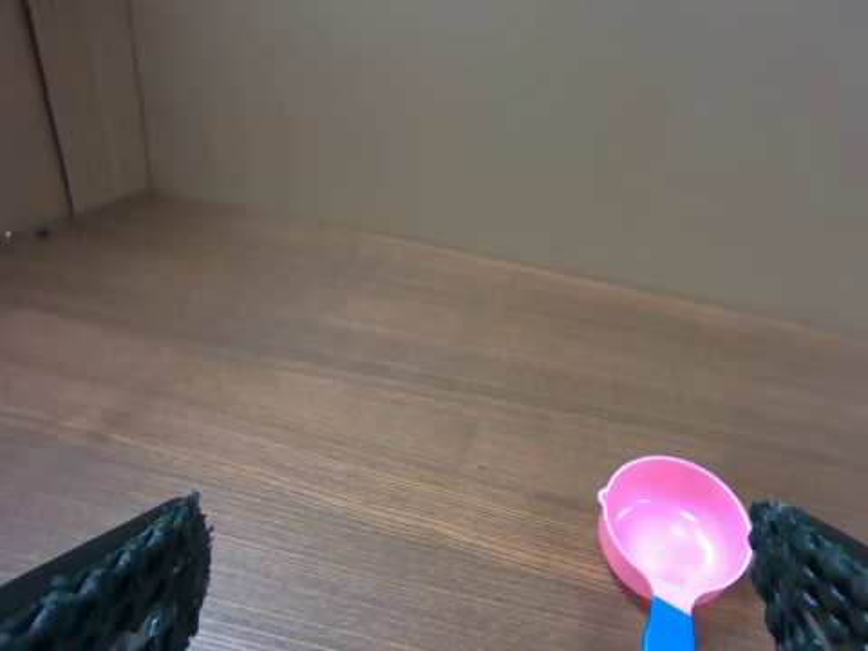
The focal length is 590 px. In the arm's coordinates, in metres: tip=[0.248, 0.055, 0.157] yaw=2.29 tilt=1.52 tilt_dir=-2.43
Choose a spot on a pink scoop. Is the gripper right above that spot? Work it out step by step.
Pink scoop: at (675, 521)
Where the gripper would land: below the image
Gap right in the image ~ 0.123 m
Gap up in the image ~ 0.160 m
Image right, in the arm's axes = (cos(yaw), sin(yaw)) = (cos(2.29), sin(2.29)) = (-0.659, 0.752)
Image up, in the arm's axes = (-sin(yaw), cos(yaw)) = (-0.752, -0.659)
Move = gap right * image right + gap up * image up = 0.123 * (-0.659, 0.752) + 0.160 * (-0.752, -0.659) = (-0.201, -0.013) m
Goal = tip + move = (0.248, 0.055) + (-0.201, -0.013) = (0.047, 0.042) m
Distance to move = sqrt((-0.201)**2 + (-0.013)**2) = 0.201 m
Lined up (within 0.02 m)? 0.201 >= 0.02, so no
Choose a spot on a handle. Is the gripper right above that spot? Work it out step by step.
Handle: at (669, 622)
Where the gripper would land: below the image
Gap right in the image ~ 0.096 m
Gap up in the image ~ 0.089 m
Image right, in the arm's axes = (cos(yaw), sin(yaw)) = (cos(2.29), sin(2.29)) = (-0.659, 0.752)
Image up, in the arm's axes = (-sin(yaw), cos(yaw)) = (-0.752, -0.659)
Move = gap right * image right + gap up * image up = 0.096 * (-0.659, 0.752) + 0.089 * (-0.752, -0.659) = (-0.130, 0.014) m
Goal = tip + move = (0.248, 0.055) + (-0.130, 0.014) = (0.118, 0.069) m
Distance to move = sqrt((-0.130)**2 + 0.014**2) = 0.131 m
Lined up (within 0.02 m)? 0.131 >= 0.02, so no
